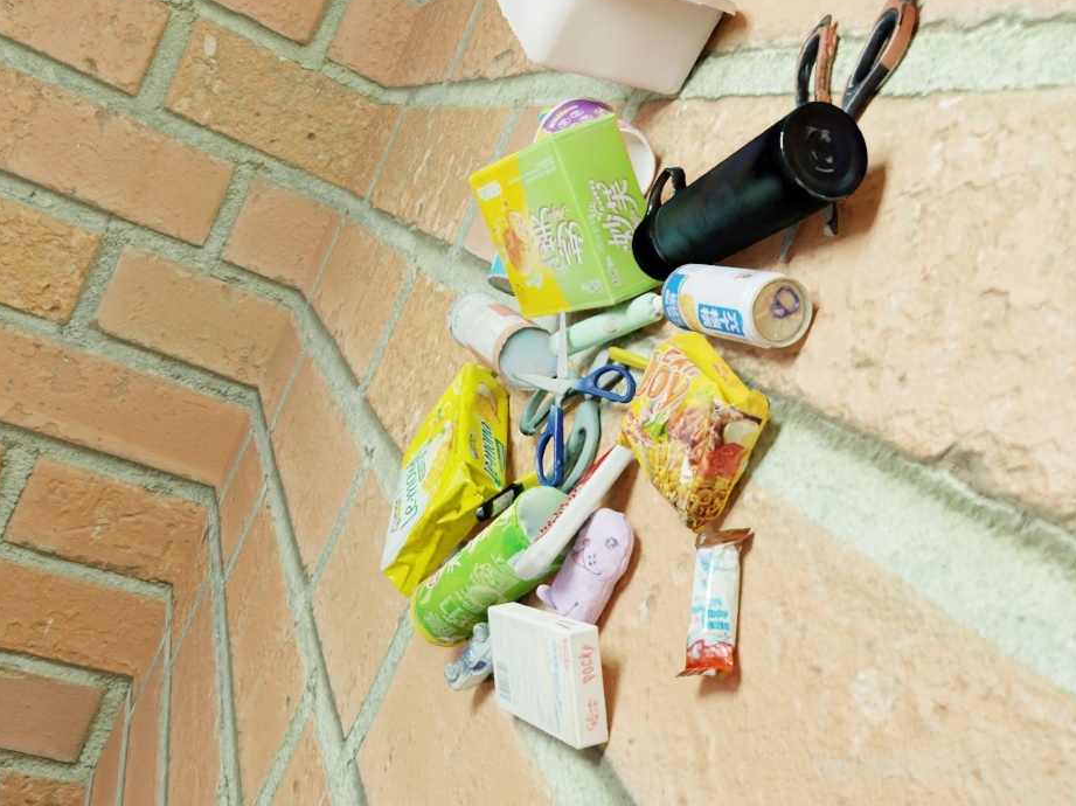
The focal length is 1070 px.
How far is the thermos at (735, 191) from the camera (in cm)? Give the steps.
Edge pixels: (632, 244), (863, 134)
Actual size parallel to the image plane ≈ 19.3 cm
Size in pixels = sqrt((863 - 632)^2 + (244 - 134)^2) = 256 px
Depth = focal length * actual size / size in pixels = 1070 * 19.3 / 256 = 80.7 cm
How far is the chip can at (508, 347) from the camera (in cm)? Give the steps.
Edge pixels: (454, 301), (552, 375)
Actual size parallel to the image plane ≈ 13.6 cm
Size in pixels = sqrt((552 - 454)^2 + (375 - 301)^2) = 123 px
Depth = focal length * actual size / size in pixels = 1070 * 13.6 / 123 = 118.3 cm
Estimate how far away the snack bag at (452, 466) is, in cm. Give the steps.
Edge pixels: (507, 393), (381, 568)
Actual size parallel to the image plane ≈ 22.8 cm
Size in pixels = sqrt((507 - 381)^2 + (568 - 393)^2) = 216 px
Depth = focal length * actual size / size in pixels = 1070 * 22.8 / 216 = 112.9 cm
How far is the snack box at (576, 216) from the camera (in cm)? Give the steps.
Edge pixels: (544, 136), (611, 307)
Actual size parallel to the image plane ≈ 17.3 cm
Size in pixels = sqrt((611 - 544)^2 + (307 - 136)^2) = 184 px
Depth = focal length * actual size / size in pixels = 1070 * 17.3 / 184 = 100.6 cm
